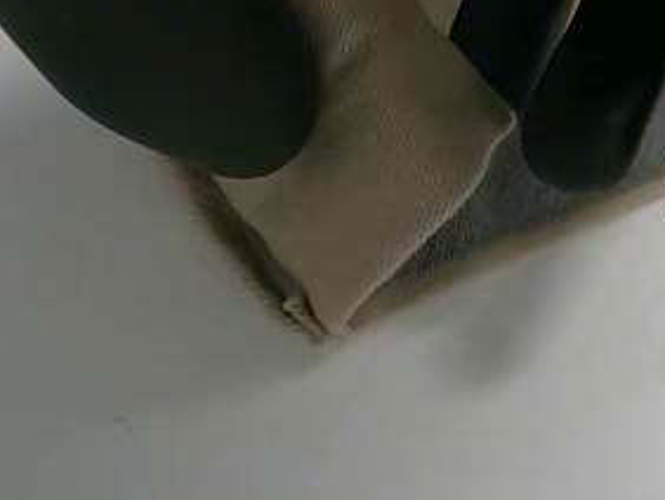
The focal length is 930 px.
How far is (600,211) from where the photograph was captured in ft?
0.60

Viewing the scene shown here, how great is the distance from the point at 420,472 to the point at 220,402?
3.4 cm

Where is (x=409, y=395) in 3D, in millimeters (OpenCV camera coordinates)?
(13, 24, 153)

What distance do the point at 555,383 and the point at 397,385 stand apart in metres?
0.03

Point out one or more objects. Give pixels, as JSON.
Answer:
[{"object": "waistband", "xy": [385, 140]}]

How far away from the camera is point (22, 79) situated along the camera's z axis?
5.73 inches

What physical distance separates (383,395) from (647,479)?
5.5 cm

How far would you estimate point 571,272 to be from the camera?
0.575 ft

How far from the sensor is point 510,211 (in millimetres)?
174

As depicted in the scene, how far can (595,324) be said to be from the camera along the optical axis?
0.17m

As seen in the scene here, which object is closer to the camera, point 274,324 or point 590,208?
point 274,324

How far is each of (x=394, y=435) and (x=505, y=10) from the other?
6.9 cm

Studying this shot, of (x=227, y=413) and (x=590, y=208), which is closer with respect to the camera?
(x=227, y=413)

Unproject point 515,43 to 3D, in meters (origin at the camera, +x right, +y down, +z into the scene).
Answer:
(0.027, -0.031, 0.136)

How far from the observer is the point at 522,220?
6.87 inches

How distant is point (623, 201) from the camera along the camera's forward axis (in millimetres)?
187

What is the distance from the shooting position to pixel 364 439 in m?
0.15
